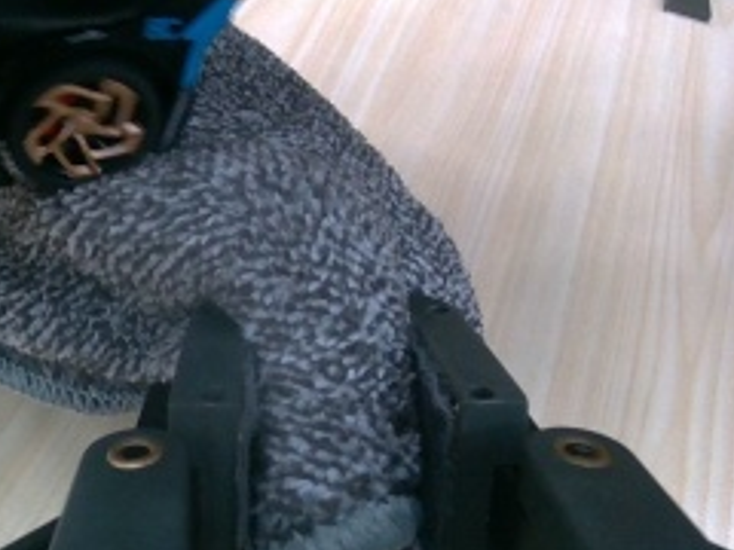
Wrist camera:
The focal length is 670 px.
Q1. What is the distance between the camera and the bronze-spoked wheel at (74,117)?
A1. 83 mm

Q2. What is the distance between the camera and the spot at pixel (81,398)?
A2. 114 mm

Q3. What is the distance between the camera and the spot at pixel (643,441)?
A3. 193 mm

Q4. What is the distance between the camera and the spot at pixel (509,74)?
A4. 276 mm

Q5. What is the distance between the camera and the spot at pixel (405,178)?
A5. 228 mm

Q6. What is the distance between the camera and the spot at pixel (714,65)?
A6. 315 mm

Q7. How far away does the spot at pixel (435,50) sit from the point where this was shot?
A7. 274 mm

